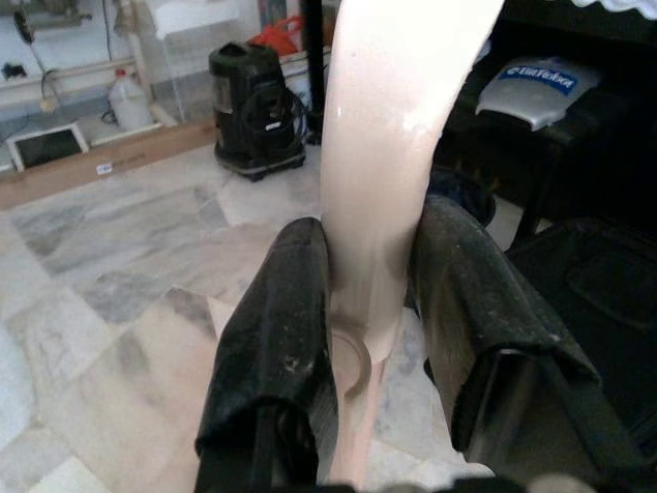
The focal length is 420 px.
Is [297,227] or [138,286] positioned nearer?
[297,227]

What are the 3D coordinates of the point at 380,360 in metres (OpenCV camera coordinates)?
(0.013, 0.029, 0.106)

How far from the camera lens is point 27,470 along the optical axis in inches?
31.99

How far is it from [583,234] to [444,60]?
39.87 inches

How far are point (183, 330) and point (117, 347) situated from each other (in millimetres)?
156

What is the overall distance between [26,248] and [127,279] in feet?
1.291

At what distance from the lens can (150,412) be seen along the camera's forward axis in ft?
2.904

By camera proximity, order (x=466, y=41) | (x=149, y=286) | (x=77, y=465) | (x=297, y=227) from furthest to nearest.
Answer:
(x=149, y=286)
(x=77, y=465)
(x=297, y=227)
(x=466, y=41)

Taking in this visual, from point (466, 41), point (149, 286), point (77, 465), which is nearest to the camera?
point (466, 41)

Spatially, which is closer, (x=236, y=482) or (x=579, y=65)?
(x=236, y=482)

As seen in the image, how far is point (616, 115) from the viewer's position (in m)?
0.825

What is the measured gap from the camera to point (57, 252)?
4.160 feet

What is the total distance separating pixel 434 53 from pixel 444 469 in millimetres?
873

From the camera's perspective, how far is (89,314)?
1.086 m

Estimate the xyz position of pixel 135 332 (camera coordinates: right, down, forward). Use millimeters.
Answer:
(-478, 214, 1037)

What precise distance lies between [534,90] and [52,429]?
1.199 meters

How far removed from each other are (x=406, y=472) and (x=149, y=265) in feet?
2.859

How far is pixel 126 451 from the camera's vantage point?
832mm

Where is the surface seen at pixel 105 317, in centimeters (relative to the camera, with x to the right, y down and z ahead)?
(-57.4, 18.2, 107.6)

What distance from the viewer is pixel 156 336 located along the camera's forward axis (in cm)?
102.7

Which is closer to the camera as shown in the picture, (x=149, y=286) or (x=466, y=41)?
(x=466, y=41)

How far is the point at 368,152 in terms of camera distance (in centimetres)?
7.5

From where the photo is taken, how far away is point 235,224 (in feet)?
4.408
